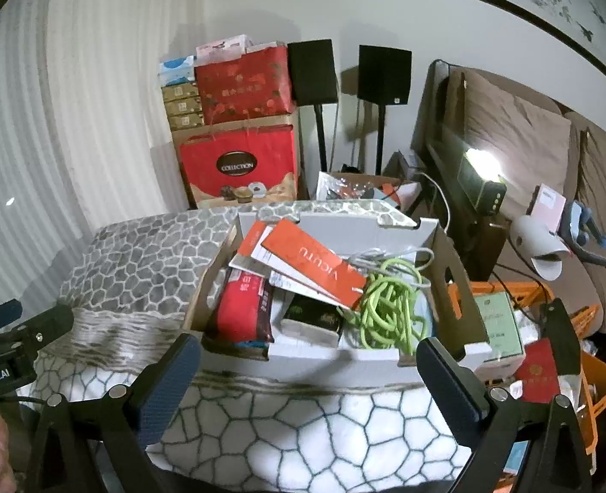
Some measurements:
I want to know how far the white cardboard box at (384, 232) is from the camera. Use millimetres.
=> 312 mm
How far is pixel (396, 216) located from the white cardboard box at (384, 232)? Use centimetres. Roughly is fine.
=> 13 cm
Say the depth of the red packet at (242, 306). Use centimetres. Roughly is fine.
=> 23 cm
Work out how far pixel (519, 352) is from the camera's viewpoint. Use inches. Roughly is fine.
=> 10 in
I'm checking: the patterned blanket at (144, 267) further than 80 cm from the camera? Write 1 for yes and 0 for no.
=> 0
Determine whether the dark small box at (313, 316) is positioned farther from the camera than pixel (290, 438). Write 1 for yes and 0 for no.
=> 1
